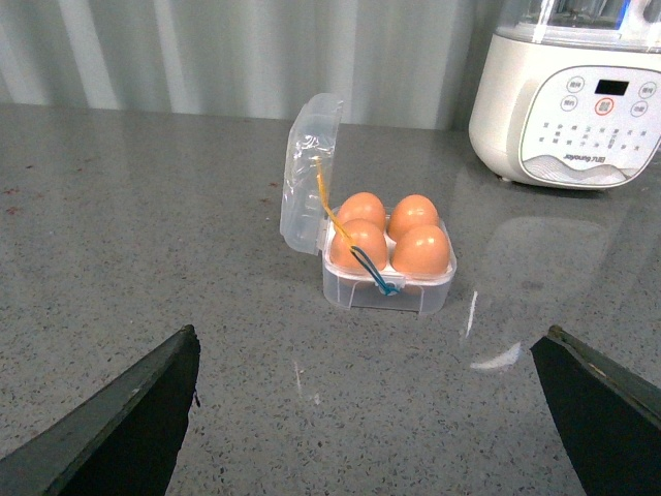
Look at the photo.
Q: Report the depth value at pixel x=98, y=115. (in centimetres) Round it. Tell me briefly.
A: The camera sees pixel x=98, y=115 at a depth of 73 cm.
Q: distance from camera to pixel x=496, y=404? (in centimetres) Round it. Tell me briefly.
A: In this image, the depth of pixel x=496, y=404 is roughly 25 cm.
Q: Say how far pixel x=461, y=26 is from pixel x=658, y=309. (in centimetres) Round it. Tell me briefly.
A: A string stretched from pixel x=461, y=26 to pixel x=658, y=309 would measure 52 cm.
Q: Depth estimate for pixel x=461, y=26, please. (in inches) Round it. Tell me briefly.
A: Pixel x=461, y=26 sits 26 in from the camera.
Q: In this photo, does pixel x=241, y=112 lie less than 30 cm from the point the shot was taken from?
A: nope
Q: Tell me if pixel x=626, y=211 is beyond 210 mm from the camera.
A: yep
